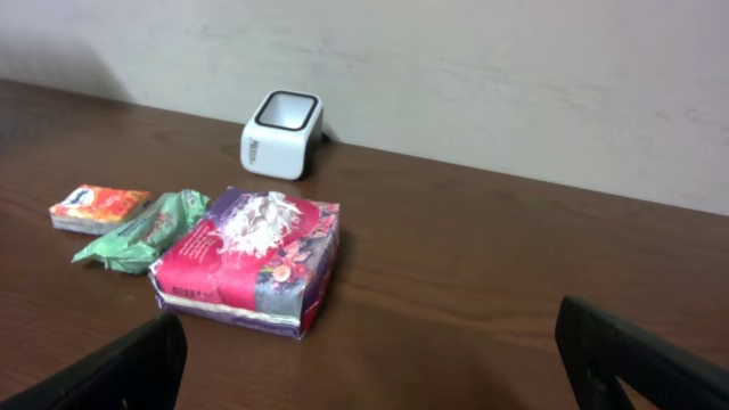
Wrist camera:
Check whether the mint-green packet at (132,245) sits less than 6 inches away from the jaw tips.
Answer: no
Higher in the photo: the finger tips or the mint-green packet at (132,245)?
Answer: the mint-green packet at (132,245)
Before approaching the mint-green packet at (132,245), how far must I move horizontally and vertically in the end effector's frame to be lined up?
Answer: 7.5 inches left, 3.5 inches down
